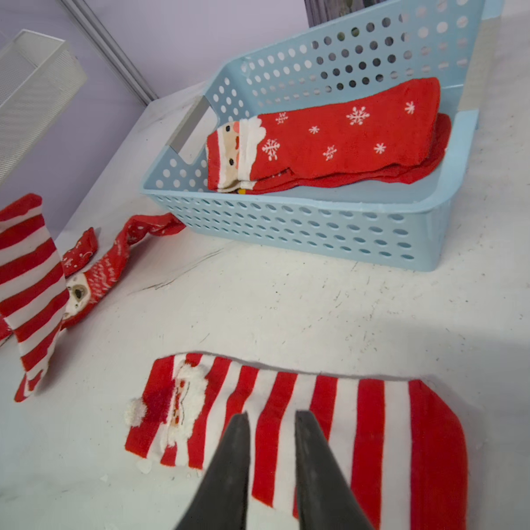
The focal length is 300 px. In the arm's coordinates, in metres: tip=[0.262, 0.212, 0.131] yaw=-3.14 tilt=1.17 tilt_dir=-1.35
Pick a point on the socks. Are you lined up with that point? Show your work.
Socks: at (378, 427)
Going straight down, the gripper lands at: (354, 461)
Gap right in the picture ~ 0.016 m
Gap up in the picture ~ 0.016 m
Picture right, in the arm's axes = (cos(yaw), sin(yaw)) = (cos(-3.14), sin(-3.14)) = (-1.000, -0.002)
Picture up, in the arm's axes = (-sin(yaw), cos(yaw)) = (0.002, -1.000)
Move = gap right * picture right + gap up * picture up = 0.016 * (-1.000, -0.002) + 0.016 * (0.002, -1.000) = (-0.016, -0.016) m
Goal = tip + move = (0.262, 0.212) + (-0.016, -0.016) = (0.246, 0.196) m
Length of the move = sqrt((-0.016)**2 + (-0.016)**2) = 0.023 m
Lined up (within 0.02 m)? 0.023 >= 0.02, so no
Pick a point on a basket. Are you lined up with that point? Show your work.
Basket: at (285, 224)
Going straight down, the gripper lands at: (354, 461)
Gap right in the picture ~ -0.020 m
Gap up in the picture ~ 0.146 m
Picture right, in the arm's axes = (cos(yaw), sin(yaw)) = (cos(-3.14), sin(-3.14)) = (-1.000, -0.002)
Picture up, in the arm's axes = (-sin(yaw), cos(yaw)) = (0.002, -1.000)
Move = gap right * picture right + gap up * picture up = -0.020 * (-1.000, -0.002) + 0.146 * (0.002, -1.000) = (0.020, -0.146) m
Goal = tip + move = (0.262, 0.212) + (0.020, -0.146) = (0.282, 0.066) m
Length of the move = sqrt(0.020**2 + (-0.146)**2) = 0.147 m
Lined up (within 0.02 m)? 0.147 >= 0.02, so no
